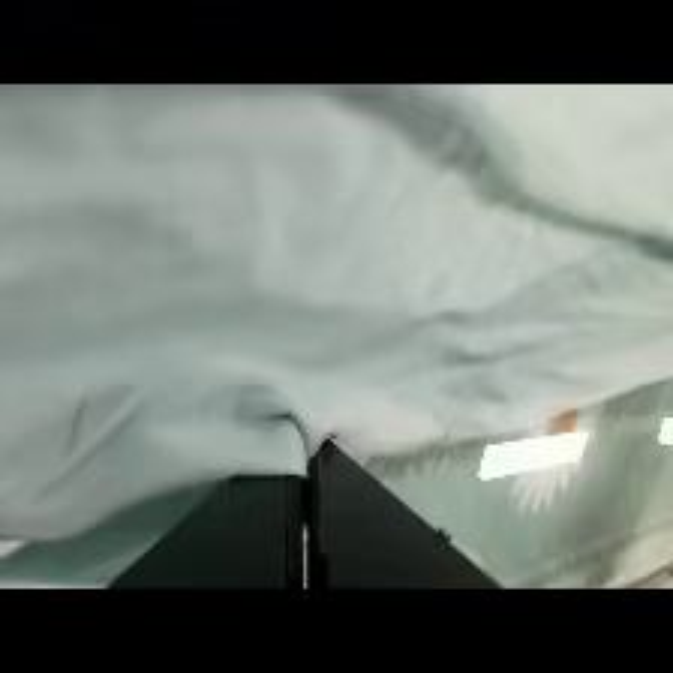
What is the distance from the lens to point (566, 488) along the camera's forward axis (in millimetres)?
511

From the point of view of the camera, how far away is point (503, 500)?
460 mm

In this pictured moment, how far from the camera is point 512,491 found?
46.4 centimetres
